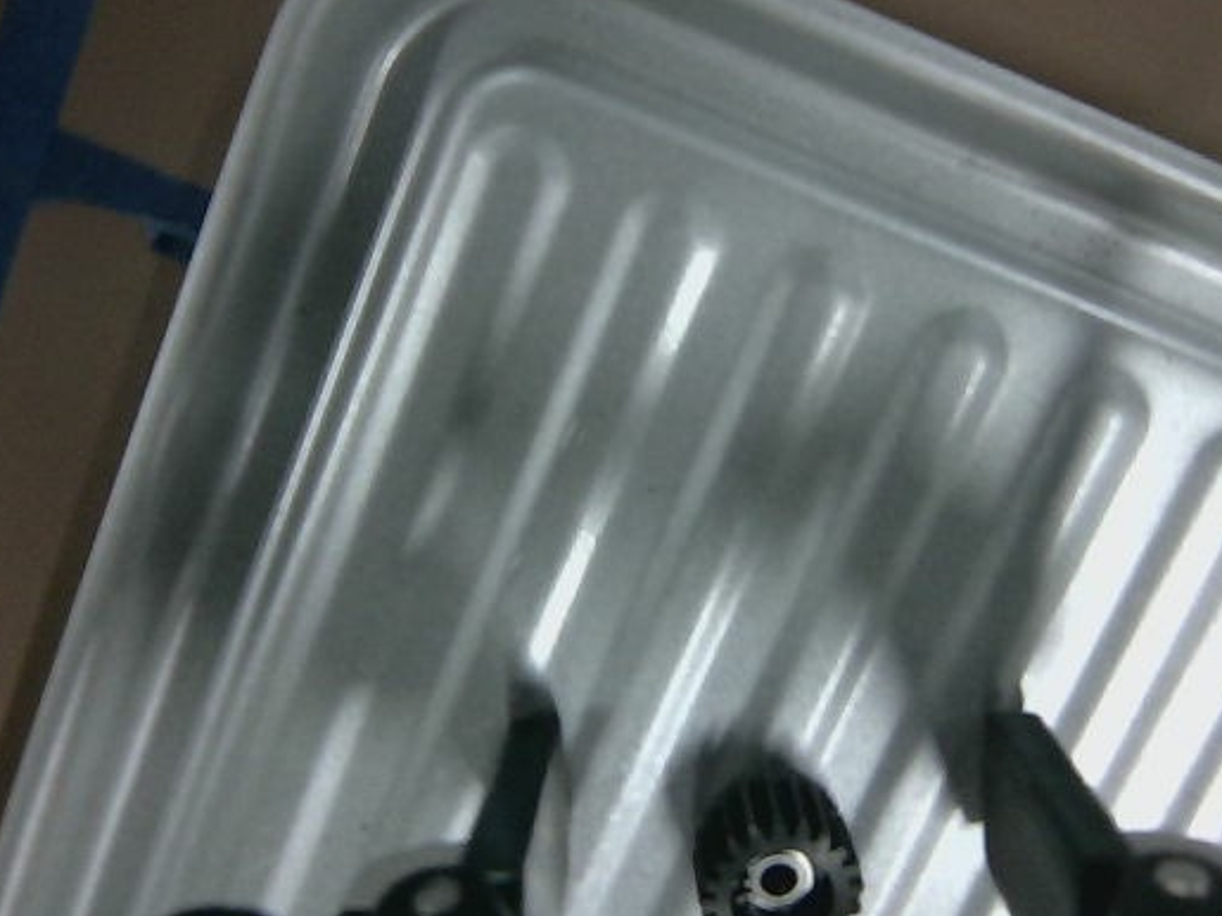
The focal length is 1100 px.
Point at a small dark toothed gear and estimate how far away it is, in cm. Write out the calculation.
Position in the image: (777, 867)
Edge pixels: (695, 873), (851, 842)
Span in pixels = √((851 − 695)² + (873 − 842)²) = 159 px
Physical span ≈ 2.1 cm
Distance from the camera = focal length × physical span / span in pixels = 1100 × 2.1 / 159 = 14.5 cm
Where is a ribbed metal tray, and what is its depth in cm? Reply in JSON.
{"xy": [672, 340], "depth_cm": 14.1}
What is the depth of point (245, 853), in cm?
15.2
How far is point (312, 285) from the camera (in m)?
0.138
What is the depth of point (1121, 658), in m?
0.149
